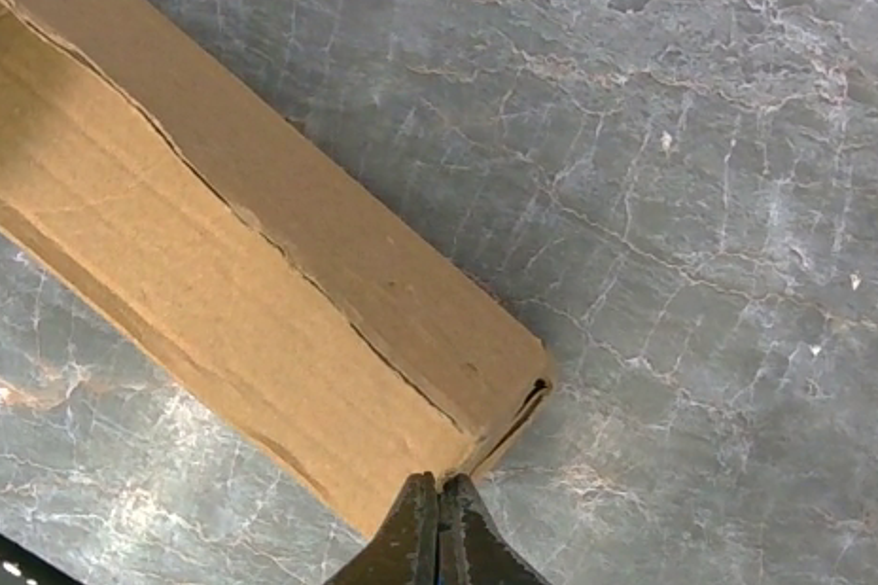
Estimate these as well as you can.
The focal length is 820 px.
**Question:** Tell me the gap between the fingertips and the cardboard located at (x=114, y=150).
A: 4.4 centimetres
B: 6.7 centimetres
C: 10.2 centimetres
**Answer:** C

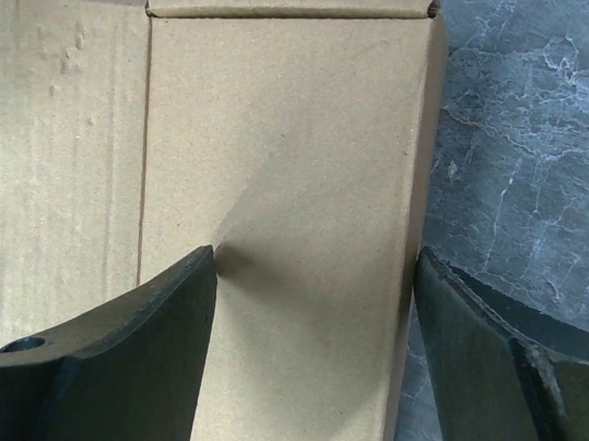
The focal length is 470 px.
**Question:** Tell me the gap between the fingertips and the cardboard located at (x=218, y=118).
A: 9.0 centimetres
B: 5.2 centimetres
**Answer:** B

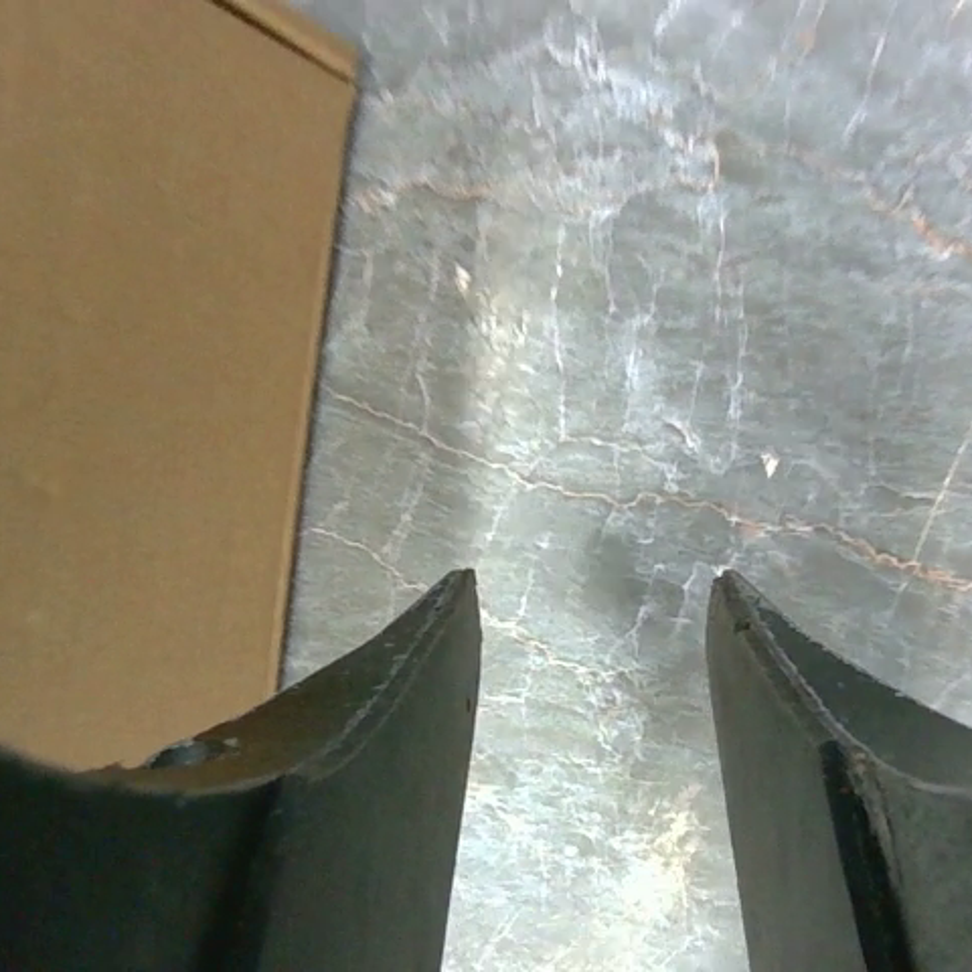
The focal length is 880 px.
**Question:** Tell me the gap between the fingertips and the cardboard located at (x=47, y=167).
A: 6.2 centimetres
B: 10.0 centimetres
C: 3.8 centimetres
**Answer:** B

